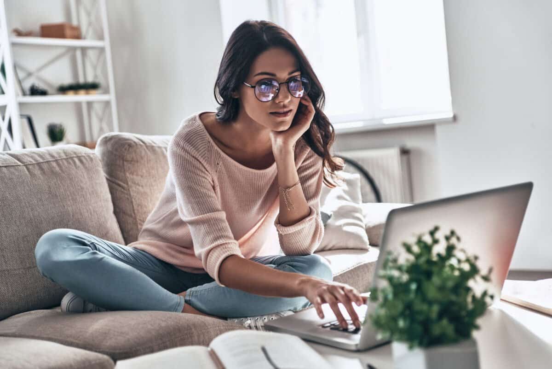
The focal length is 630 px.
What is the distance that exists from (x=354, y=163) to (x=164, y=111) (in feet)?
6.01

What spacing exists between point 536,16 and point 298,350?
9.70 ft

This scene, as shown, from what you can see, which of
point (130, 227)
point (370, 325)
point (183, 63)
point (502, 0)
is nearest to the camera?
point (370, 325)

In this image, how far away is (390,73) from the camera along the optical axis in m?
4.14

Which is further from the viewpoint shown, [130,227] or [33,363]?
[130,227]

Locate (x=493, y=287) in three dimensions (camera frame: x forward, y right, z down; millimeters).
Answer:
(1106, 384, 182)

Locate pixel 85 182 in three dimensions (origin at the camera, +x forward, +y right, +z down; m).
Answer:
(1.89, -0.58, -0.01)

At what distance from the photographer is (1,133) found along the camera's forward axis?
14.2ft

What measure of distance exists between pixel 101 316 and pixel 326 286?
0.58 m

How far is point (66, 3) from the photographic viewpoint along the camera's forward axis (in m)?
5.03

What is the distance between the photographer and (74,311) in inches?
62.0

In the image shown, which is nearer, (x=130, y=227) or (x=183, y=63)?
(x=130, y=227)

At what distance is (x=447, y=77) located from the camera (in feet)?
12.8

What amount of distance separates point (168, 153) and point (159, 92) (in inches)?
140

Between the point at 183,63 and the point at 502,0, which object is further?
the point at 183,63

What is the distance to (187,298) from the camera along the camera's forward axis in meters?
1.56

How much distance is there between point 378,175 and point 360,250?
1.70m

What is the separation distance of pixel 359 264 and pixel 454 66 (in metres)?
1.86

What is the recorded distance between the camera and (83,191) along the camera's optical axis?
187cm

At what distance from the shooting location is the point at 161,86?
510cm

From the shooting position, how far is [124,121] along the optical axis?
5.38 meters

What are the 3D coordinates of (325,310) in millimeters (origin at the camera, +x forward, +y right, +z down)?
(1223, 98, 246)

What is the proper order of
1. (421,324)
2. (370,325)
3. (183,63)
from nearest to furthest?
(421,324) → (370,325) → (183,63)
